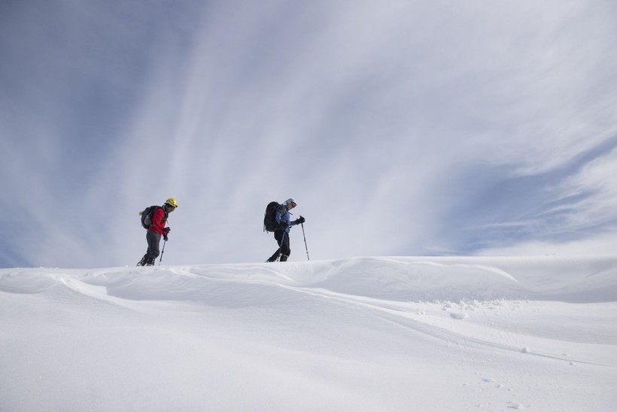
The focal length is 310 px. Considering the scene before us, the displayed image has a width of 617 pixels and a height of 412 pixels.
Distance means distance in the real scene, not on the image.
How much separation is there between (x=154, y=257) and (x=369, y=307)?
7.07 meters

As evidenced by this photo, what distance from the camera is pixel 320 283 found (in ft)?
16.0

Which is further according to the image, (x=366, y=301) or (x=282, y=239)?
(x=282, y=239)

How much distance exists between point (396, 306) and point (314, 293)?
0.99 meters

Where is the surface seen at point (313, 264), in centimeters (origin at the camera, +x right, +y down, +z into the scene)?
(9, 109, 572)

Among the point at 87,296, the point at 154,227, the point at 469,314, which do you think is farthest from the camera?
the point at 154,227

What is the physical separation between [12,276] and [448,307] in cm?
670

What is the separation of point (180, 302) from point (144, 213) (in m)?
5.38

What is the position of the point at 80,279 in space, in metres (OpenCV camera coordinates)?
(-3.92, 1.27, 5.31)

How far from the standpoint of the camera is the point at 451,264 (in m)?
4.57

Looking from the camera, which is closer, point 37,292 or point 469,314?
point 469,314

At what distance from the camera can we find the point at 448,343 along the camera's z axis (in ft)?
8.77

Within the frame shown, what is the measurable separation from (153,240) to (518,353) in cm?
835

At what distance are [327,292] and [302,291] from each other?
54 centimetres

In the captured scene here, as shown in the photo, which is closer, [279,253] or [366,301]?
[366,301]

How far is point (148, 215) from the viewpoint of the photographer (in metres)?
8.47

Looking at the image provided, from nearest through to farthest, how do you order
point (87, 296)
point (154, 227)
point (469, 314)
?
point (469, 314)
point (87, 296)
point (154, 227)

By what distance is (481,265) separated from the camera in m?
4.46

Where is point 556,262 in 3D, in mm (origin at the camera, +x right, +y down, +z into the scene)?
(3422, 779, 4266)

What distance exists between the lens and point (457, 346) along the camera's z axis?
262cm

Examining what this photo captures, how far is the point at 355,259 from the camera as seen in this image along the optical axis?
523 centimetres

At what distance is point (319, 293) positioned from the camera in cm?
399

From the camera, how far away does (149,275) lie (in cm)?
506
